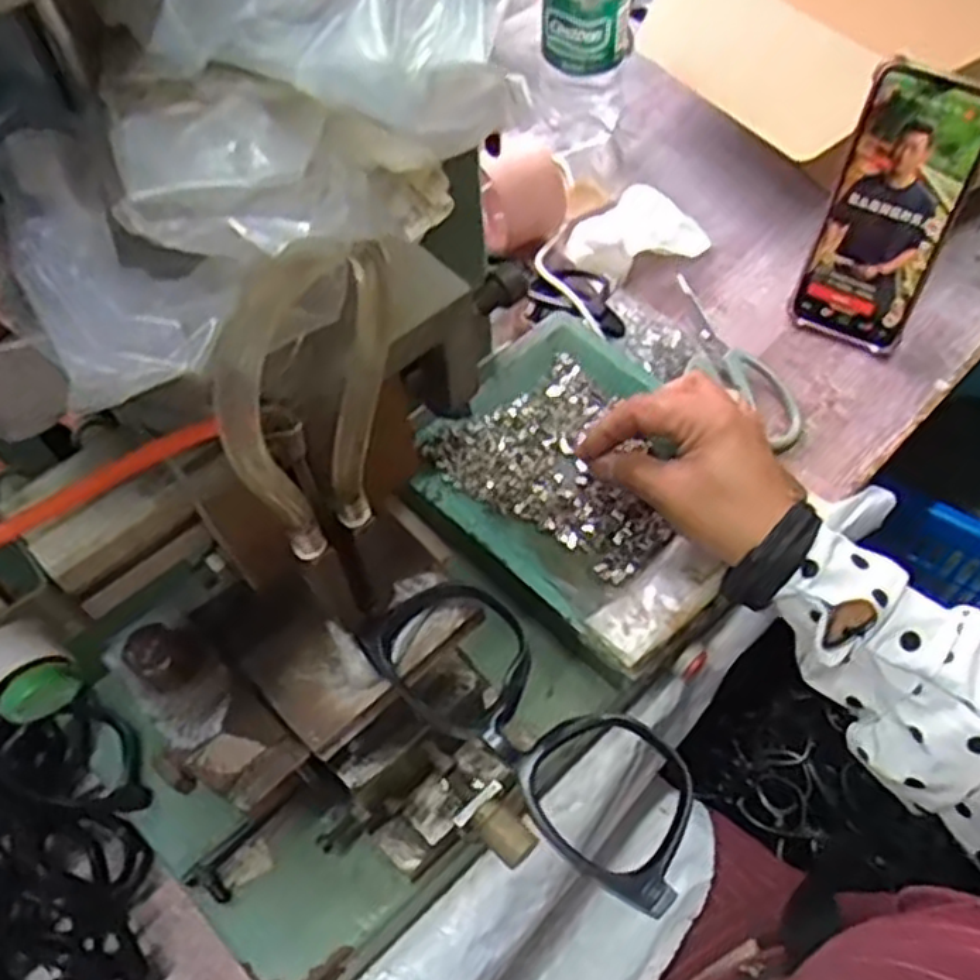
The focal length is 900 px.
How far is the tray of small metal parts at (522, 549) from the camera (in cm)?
49.6
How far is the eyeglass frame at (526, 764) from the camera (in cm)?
29.7
